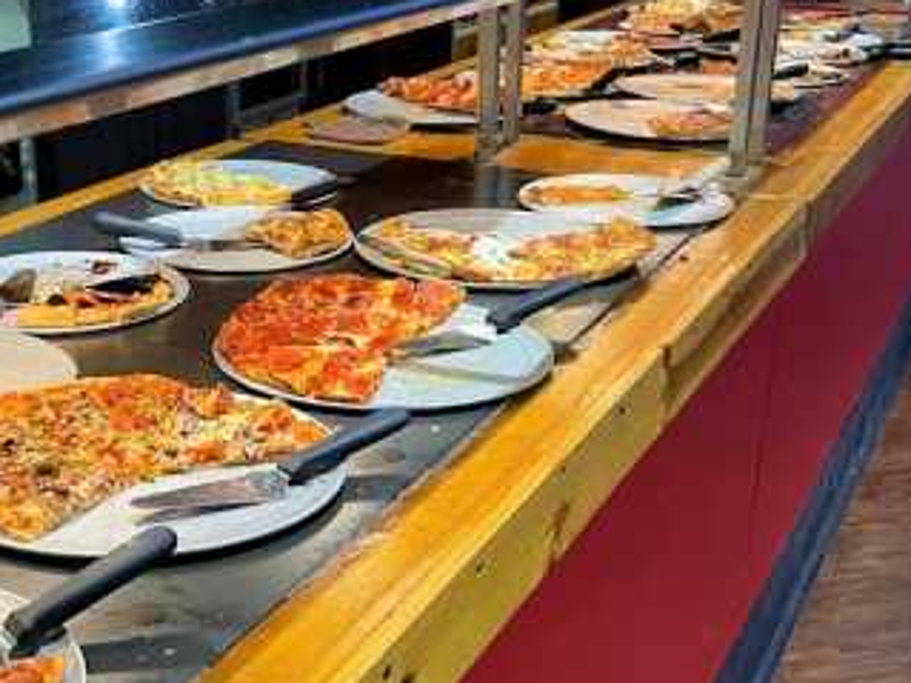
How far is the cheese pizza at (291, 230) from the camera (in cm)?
204.1
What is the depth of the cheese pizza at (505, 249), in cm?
199.8
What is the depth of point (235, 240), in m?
1.99
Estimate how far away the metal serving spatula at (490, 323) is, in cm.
171.5
